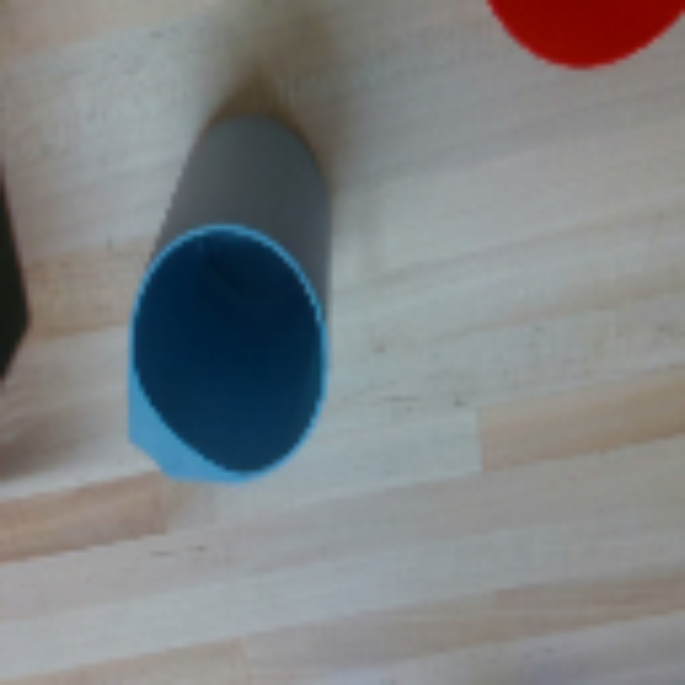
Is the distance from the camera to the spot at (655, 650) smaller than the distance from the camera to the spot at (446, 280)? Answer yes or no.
no
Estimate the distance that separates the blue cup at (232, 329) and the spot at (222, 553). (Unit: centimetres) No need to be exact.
About 13 centimetres, straight-line.
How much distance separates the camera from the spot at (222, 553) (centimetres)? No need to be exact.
I'd estimate 41 centimetres.
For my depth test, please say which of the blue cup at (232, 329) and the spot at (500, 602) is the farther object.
The more distant is the spot at (500, 602).
